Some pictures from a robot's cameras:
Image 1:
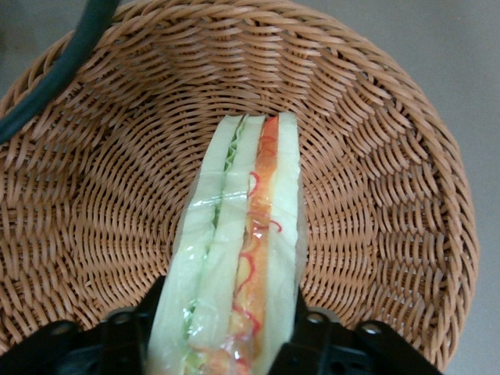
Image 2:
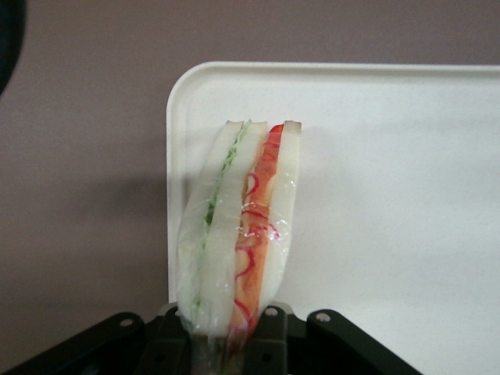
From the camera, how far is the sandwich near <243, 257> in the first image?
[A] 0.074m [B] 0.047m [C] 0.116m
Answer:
[C]
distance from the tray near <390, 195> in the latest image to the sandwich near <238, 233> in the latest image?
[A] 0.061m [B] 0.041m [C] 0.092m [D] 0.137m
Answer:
[D]
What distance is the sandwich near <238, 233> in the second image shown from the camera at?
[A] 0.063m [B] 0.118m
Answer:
[B]
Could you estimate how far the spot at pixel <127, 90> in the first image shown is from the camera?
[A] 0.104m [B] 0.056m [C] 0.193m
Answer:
[C]
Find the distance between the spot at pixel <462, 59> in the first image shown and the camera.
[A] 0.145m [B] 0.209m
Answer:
[B]
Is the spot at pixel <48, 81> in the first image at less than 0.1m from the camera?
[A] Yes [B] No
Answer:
[B]
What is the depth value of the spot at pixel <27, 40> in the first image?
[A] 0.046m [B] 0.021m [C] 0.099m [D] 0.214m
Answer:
[D]
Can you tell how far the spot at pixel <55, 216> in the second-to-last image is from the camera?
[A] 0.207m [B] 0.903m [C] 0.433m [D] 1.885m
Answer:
[A]
